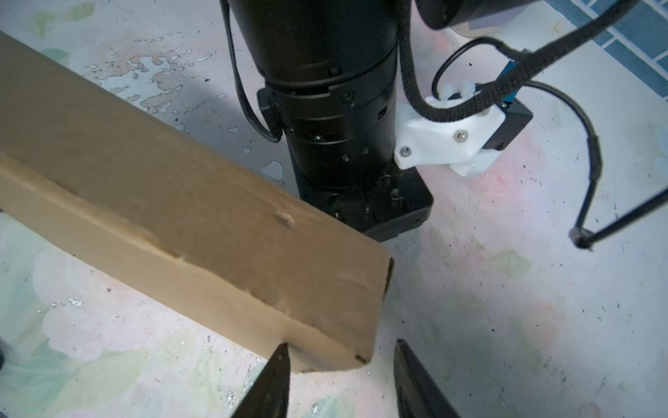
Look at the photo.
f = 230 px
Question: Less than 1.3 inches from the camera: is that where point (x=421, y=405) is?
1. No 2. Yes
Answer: 1

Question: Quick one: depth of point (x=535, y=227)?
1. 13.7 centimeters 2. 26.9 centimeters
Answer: 2

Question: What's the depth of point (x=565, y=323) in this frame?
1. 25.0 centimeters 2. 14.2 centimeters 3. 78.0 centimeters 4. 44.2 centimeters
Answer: 1

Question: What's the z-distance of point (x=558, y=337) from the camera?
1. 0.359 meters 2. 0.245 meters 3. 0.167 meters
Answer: 2

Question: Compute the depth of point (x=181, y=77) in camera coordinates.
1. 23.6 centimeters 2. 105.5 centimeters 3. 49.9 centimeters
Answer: 1

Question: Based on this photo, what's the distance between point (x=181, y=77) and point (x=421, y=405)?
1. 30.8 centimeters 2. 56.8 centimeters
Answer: 1

